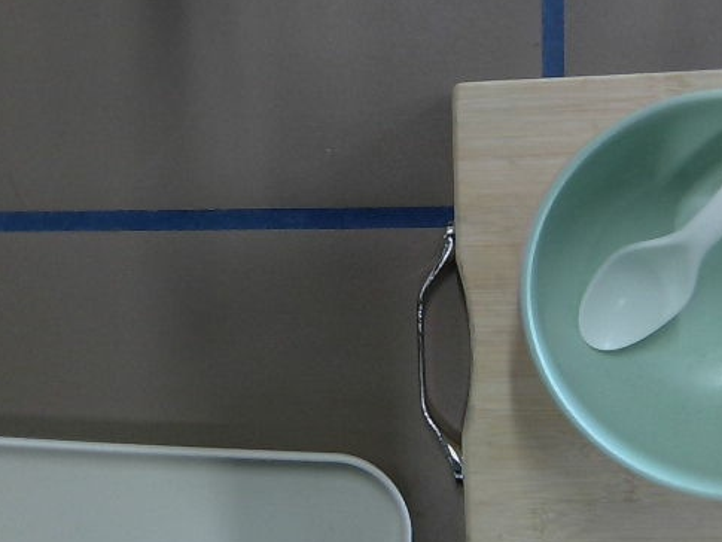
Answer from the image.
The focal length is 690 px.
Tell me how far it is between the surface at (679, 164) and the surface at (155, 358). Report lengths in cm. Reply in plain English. A straight line from the surface at (679, 164) to the surface at (155, 358) would be 24.9 centimetres long.
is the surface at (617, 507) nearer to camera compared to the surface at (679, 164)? No
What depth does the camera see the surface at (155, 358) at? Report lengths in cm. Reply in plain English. The image puts the surface at (155, 358) at a depth of 33.9 centimetres.
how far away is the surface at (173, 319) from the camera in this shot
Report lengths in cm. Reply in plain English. The camera is separated from the surface at (173, 319) by 33.7 centimetres.
